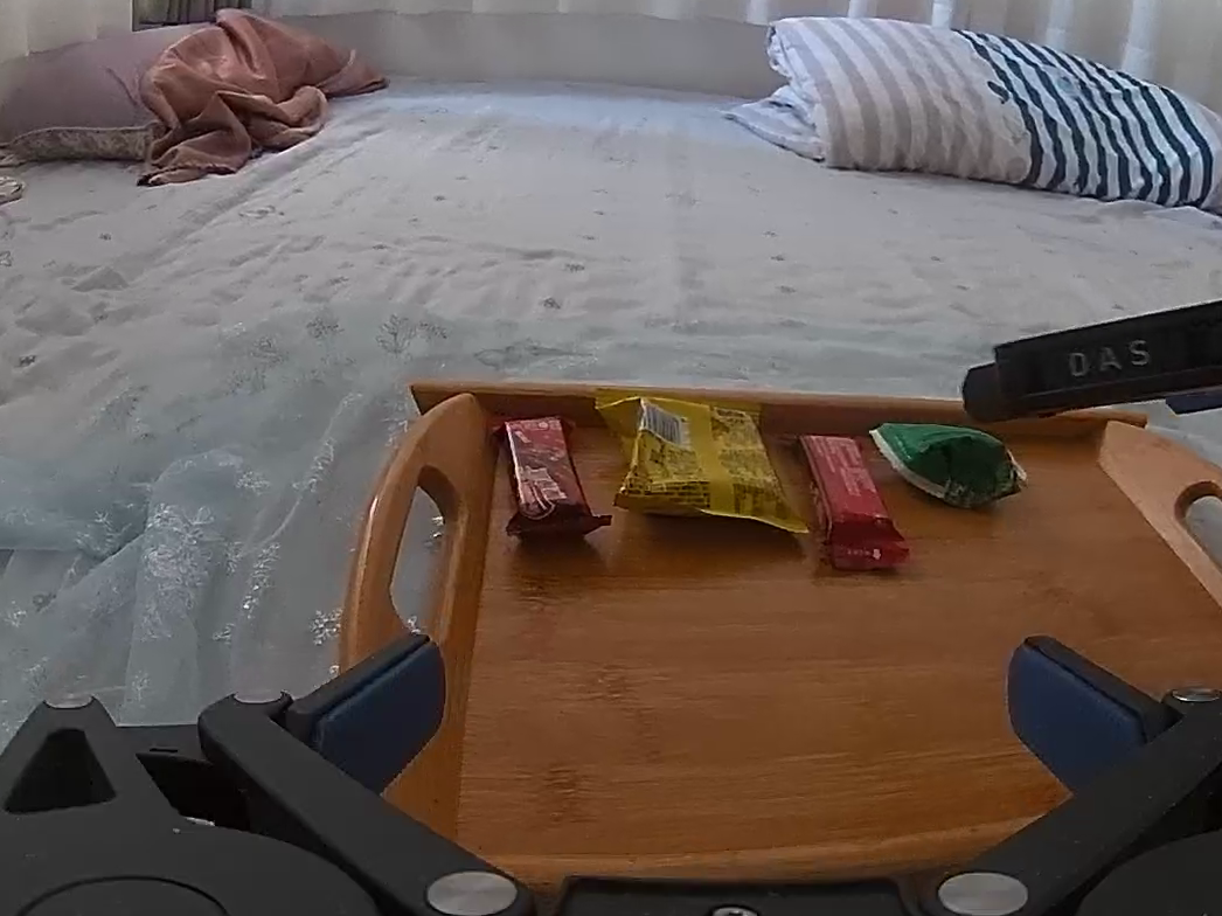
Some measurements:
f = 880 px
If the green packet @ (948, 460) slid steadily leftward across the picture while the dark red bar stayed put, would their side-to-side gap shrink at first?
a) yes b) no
a) yes
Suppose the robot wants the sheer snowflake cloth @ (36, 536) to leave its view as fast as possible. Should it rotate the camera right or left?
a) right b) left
a) right
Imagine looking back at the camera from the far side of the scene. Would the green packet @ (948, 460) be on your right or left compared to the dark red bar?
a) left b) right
a) left
